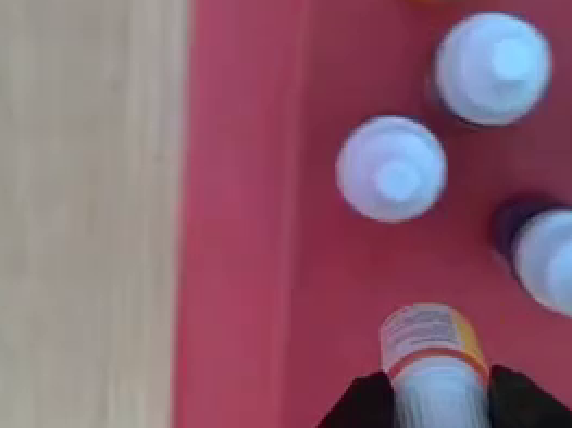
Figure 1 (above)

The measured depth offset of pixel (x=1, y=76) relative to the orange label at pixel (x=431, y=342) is 5.1cm.
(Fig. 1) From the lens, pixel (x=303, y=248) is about 15.4cm away.
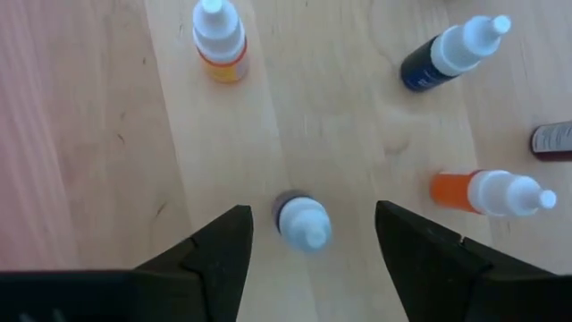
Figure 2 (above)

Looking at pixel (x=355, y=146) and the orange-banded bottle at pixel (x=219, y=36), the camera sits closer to the orange-banded bottle at pixel (x=219, y=36).
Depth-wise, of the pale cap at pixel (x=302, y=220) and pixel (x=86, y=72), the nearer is the pale cap at pixel (x=302, y=220).
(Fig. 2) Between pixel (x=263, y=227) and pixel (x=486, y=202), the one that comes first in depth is pixel (x=486, y=202).
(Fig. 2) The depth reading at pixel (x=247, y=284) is 13.1cm.
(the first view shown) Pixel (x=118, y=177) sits 15.6cm from the camera.
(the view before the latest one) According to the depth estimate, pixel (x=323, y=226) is 15.3cm from the camera.
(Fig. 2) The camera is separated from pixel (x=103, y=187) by 12.5cm.
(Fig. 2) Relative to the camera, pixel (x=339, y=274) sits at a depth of 13.7cm.
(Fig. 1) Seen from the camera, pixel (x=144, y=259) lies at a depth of 15.8cm.
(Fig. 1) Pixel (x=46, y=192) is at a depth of 15.8cm.
